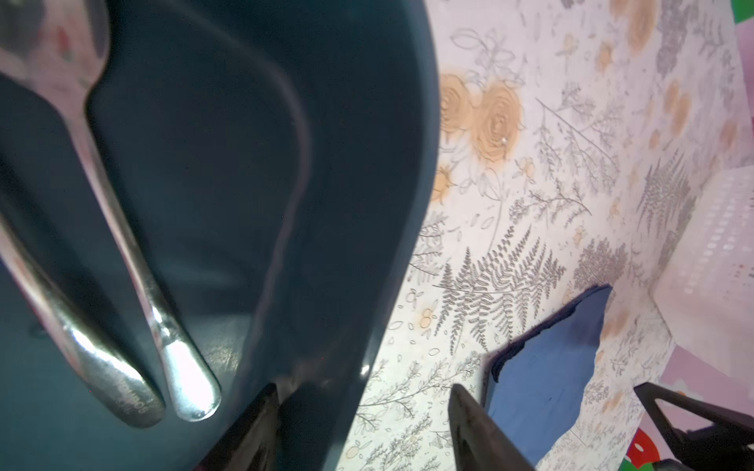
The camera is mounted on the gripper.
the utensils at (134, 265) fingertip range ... 3.8 in
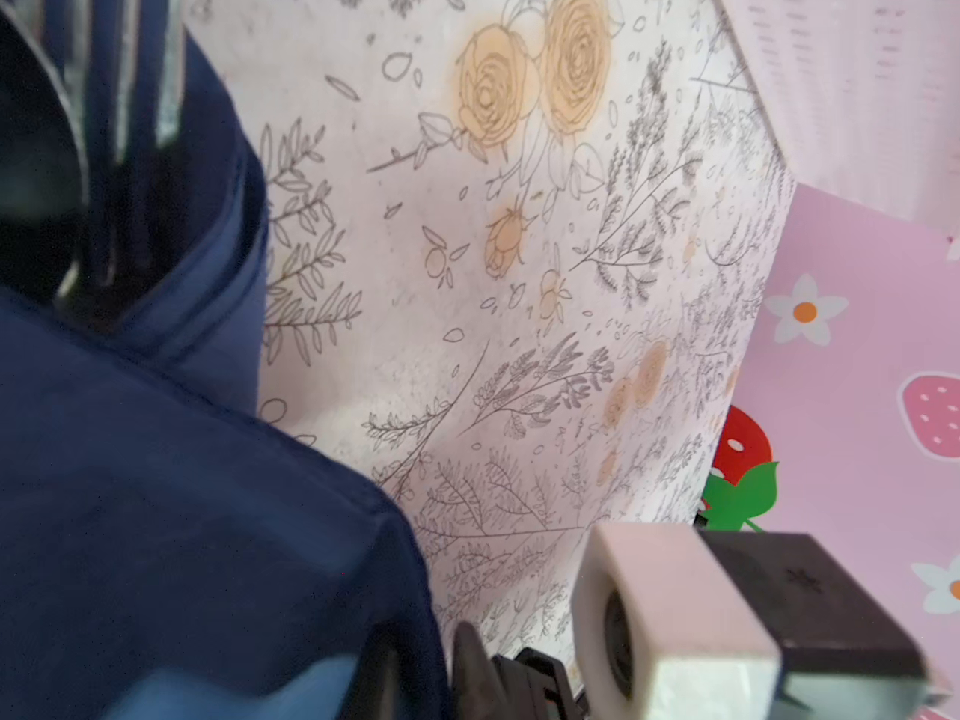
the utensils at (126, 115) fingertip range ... 3.8 in
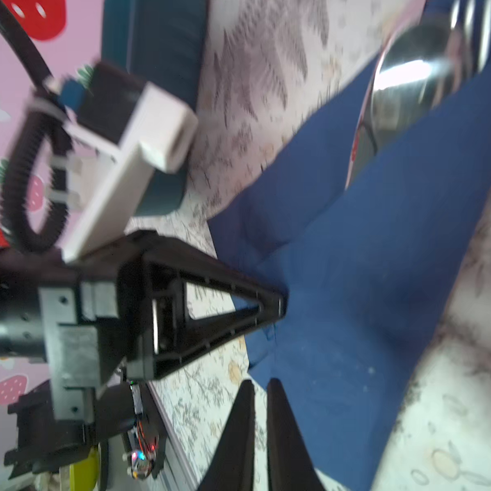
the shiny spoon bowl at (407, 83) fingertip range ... 5.0 in
